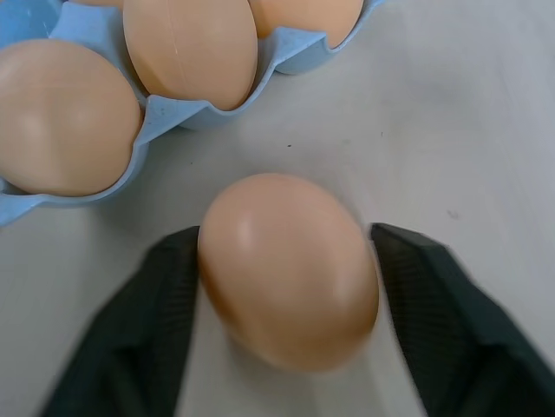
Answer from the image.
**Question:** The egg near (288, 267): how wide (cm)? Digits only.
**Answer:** 4.3

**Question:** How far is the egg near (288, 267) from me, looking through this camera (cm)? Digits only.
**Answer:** 7.5

